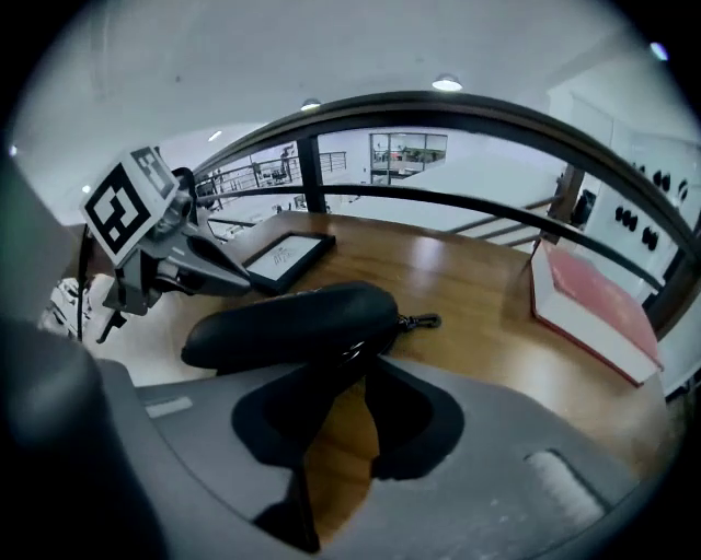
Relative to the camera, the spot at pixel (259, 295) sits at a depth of 20.9 cm.
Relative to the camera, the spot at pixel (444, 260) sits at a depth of 23.9 cm.
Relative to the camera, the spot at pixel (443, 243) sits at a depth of 27.9 cm.
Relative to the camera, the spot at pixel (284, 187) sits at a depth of 54.0 cm.
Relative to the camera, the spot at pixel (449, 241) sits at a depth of 28.4 cm.
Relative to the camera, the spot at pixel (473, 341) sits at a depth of 13.7 cm.
